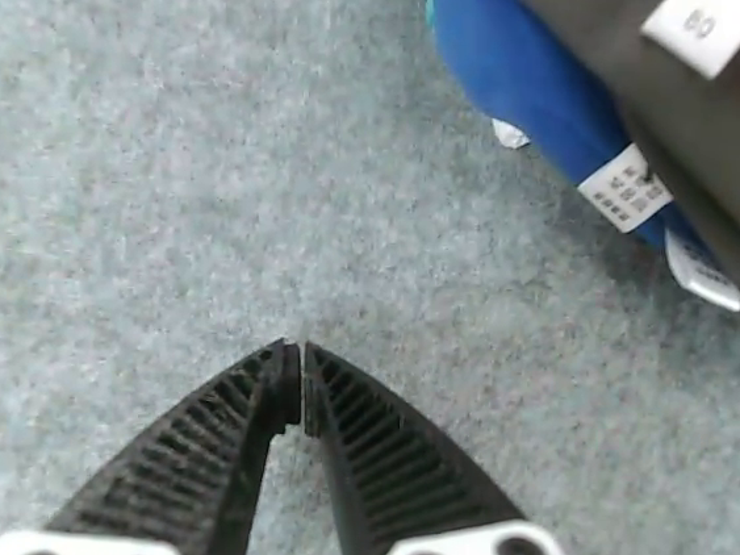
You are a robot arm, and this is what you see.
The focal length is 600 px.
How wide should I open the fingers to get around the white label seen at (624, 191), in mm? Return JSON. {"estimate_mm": 12}
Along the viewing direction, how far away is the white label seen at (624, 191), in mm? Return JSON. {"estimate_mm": 113}
